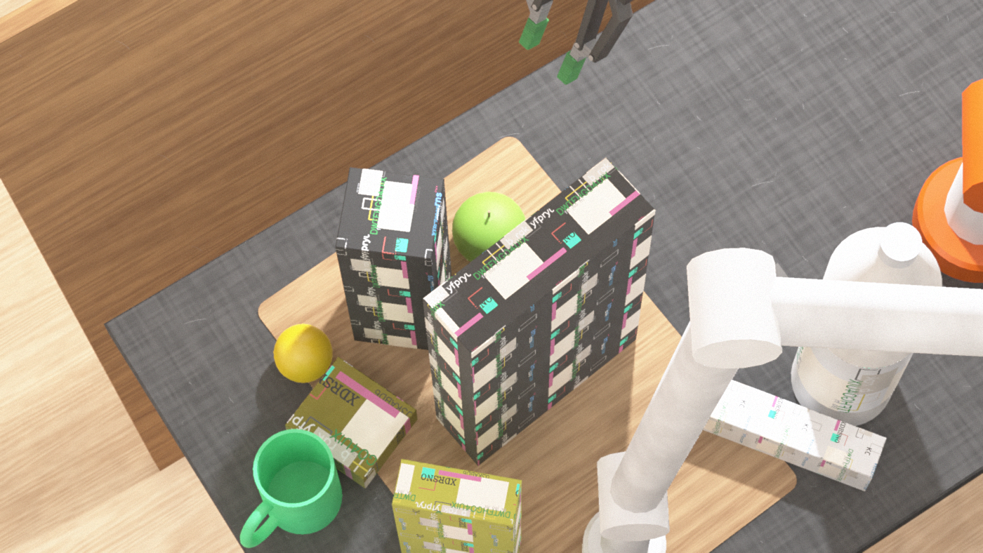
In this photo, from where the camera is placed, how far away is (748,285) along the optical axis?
4.160ft

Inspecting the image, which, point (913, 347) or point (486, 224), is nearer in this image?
point (913, 347)

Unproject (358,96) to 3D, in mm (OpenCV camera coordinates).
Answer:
(-134, -181, 2198)

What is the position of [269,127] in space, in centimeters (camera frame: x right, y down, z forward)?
(-21.7, -14.6, 214.1)

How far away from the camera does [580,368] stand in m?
1.841

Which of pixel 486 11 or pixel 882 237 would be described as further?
pixel 486 11

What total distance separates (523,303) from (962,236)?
0.481 meters

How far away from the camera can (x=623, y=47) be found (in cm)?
200.3

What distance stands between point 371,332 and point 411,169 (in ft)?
0.562

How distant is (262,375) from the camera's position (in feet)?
6.205

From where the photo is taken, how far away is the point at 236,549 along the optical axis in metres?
2.734

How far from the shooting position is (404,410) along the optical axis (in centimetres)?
184.6

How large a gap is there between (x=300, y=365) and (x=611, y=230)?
1.159ft

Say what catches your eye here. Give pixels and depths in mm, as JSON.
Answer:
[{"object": "mug", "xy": [293, 486], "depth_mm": 1850}]

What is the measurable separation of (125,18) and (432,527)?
19.63 inches

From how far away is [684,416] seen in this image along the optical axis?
141.9 centimetres

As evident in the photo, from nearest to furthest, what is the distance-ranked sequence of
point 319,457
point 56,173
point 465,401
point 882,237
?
point 882,237
point 465,401
point 319,457
point 56,173

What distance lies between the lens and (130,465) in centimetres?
277.5
